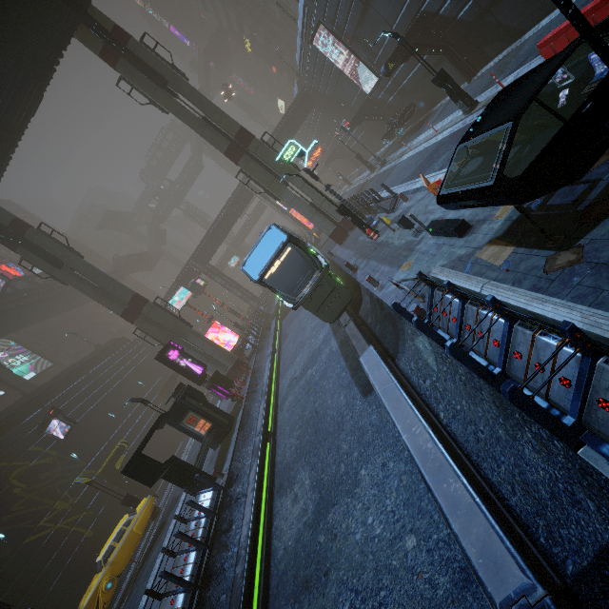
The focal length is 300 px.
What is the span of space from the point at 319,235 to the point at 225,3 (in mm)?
52348

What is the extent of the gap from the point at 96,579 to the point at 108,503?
953cm

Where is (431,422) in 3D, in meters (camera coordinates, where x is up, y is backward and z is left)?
(-2.58, -6.69, -2.79)

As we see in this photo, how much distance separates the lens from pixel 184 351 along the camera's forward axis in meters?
21.6

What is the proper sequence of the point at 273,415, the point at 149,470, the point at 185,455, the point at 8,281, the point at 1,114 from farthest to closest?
the point at 8,281 → the point at 185,455 → the point at 1,114 → the point at 273,415 → the point at 149,470

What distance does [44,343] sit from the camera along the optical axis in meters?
46.4

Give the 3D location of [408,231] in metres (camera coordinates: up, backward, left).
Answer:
(2.96, -12.38, -4.24)

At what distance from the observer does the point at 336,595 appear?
6.34 m

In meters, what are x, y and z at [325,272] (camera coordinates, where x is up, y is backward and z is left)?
(1.40, -13.38, -0.94)

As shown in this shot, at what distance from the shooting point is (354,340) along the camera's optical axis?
11398mm

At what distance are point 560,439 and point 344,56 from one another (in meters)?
32.7

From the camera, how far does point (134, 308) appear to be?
74.3 feet

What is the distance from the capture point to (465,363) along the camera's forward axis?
443 cm

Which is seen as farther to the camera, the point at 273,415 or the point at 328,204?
the point at 328,204

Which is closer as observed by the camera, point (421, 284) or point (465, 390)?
point (465, 390)

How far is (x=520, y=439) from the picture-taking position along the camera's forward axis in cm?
465

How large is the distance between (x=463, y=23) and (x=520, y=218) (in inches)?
678

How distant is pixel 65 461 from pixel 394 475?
28.0m

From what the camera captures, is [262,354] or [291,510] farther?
[262,354]

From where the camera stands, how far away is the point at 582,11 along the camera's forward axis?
8.73 metres

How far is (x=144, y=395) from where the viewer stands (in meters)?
34.9

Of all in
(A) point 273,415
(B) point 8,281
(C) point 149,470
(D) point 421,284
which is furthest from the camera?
(B) point 8,281

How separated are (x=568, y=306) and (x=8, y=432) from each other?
111 feet
